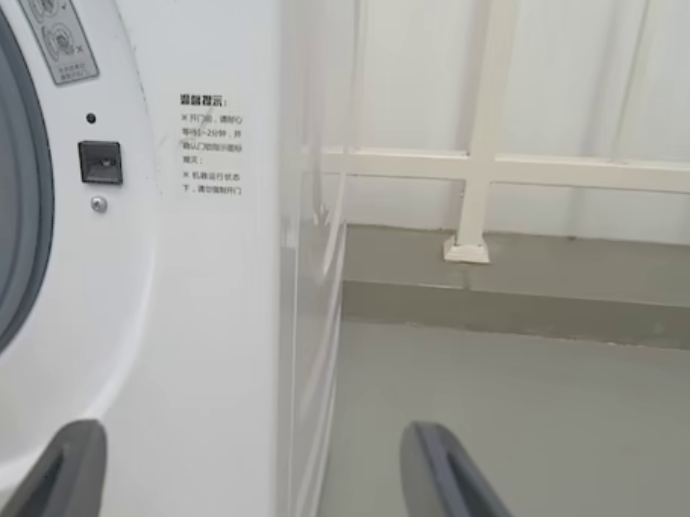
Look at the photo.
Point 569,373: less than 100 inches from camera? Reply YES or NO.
YES.
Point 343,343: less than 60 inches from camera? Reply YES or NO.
YES.
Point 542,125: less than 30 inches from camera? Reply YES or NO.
NO.
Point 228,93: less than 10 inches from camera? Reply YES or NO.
NO.
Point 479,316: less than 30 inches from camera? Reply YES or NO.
NO.
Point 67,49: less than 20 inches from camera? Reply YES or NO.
YES.
